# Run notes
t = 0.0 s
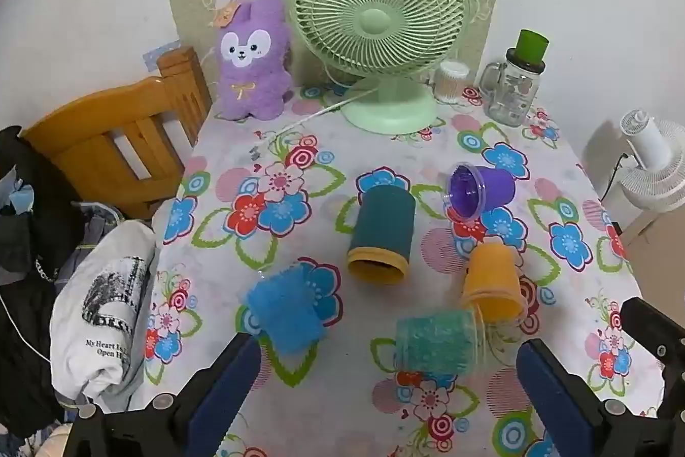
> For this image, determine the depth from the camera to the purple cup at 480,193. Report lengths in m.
Estimated at 0.359m.
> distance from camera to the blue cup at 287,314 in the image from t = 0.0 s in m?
Depth: 0.281m.
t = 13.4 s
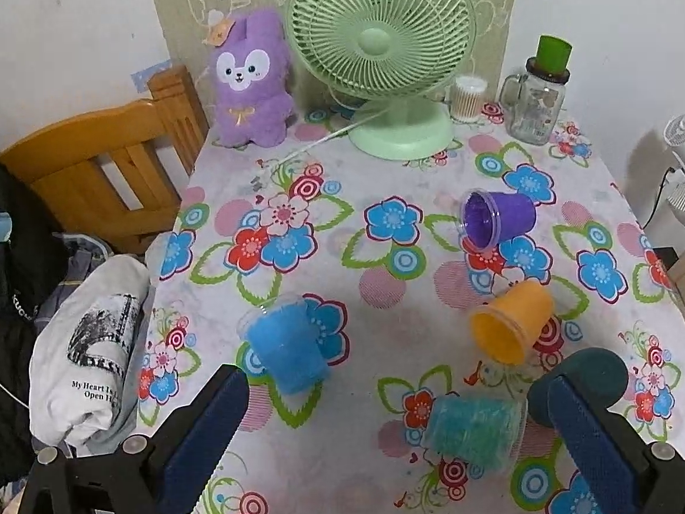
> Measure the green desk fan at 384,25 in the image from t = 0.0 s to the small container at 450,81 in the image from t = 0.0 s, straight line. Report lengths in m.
It comes to 0.260m.
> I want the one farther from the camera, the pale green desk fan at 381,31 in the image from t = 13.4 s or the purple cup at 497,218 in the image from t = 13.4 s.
Probably the purple cup.
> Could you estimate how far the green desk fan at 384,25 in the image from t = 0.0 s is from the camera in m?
0.290m, roughly.
